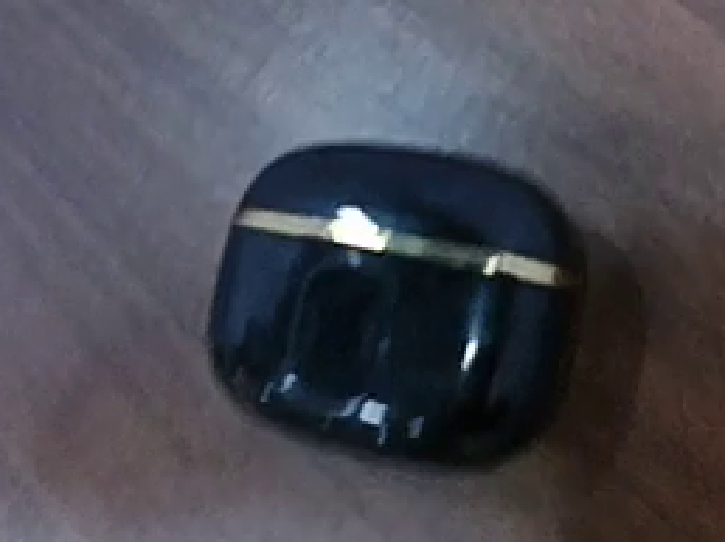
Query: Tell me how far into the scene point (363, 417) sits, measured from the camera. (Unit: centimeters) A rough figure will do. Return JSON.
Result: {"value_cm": 13}
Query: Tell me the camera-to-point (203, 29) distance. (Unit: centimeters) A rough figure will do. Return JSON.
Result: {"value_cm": 18}
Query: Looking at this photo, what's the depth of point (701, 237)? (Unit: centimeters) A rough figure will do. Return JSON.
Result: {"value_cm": 13}
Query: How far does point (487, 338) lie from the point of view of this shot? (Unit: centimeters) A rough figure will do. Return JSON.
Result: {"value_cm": 12}
